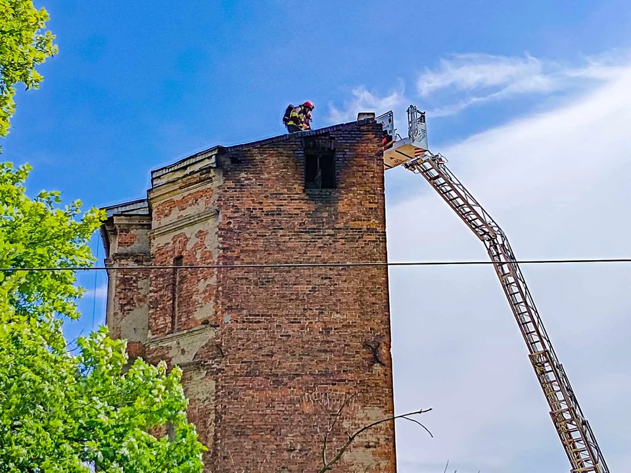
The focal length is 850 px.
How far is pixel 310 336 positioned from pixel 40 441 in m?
5.92

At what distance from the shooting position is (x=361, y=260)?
15.5 m

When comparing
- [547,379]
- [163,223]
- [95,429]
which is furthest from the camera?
[547,379]

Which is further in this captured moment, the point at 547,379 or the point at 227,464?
the point at 547,379

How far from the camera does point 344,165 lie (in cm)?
1622

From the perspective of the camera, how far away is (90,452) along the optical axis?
34.6 ft

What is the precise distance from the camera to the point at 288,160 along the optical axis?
16266 mm

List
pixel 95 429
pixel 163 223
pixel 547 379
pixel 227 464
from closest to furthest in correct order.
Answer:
1. pixel 95 429
2. pixel 227 464
3. pixel 163 223
4. pixel 547 379

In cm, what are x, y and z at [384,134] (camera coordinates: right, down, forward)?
(135, -201, 1666)

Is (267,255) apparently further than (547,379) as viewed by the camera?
No

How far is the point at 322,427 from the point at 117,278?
5683 millimetres

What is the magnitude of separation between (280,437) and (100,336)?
4.12 m

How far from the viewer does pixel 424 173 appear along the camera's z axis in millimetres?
20656

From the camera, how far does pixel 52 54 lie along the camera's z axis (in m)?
12.6

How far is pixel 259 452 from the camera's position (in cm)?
1434

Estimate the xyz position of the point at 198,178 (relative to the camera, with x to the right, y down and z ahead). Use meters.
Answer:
(-2.28, -1.14, 16.58)

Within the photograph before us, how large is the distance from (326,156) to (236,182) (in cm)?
180

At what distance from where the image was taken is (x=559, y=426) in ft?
66.7

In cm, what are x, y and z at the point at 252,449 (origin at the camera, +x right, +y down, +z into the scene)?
(-106, 362, 1438)

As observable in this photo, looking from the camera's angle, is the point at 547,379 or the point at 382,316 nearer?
the point at 382,316

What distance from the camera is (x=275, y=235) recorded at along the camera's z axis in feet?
51.7

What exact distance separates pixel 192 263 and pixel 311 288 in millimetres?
2463

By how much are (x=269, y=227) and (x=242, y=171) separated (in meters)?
1.27
